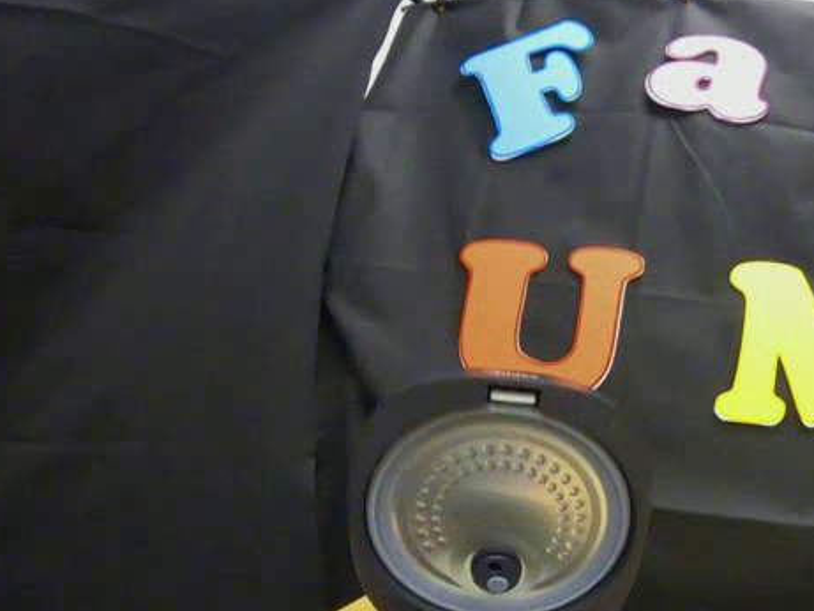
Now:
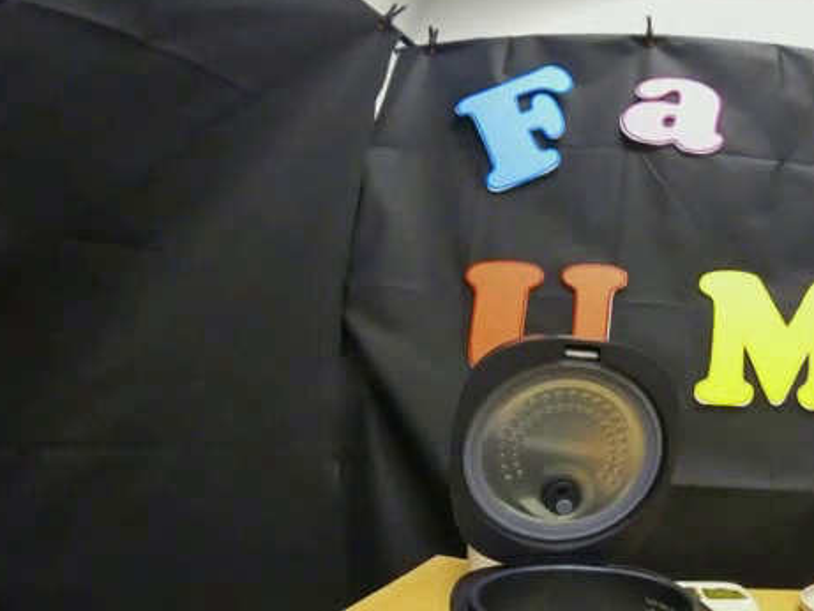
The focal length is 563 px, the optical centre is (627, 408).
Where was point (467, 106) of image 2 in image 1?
[473, 66]
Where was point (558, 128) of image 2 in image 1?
[575, 89]
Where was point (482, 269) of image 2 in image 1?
[480, 248]
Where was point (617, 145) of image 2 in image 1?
[641, 110]
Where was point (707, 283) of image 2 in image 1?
[739, 276]
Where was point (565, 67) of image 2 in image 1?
[587, 23]
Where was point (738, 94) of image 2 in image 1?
[788, 56]
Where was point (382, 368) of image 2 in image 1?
[364, 359]
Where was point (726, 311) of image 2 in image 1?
[760, 311]
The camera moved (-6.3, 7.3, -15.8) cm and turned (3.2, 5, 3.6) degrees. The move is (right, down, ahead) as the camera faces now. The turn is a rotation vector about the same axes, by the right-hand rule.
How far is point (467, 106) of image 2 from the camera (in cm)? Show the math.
Same point in image 1: (473, 66)
Lens distortion: too large to triangulate
Depth by eye ≈ 106.2 cm
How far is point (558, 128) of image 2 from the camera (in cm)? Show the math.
Same point in image 1: (575, 89)
Lens distortion: too large to triangulate
Depth by eye ≈ 107.5 cm
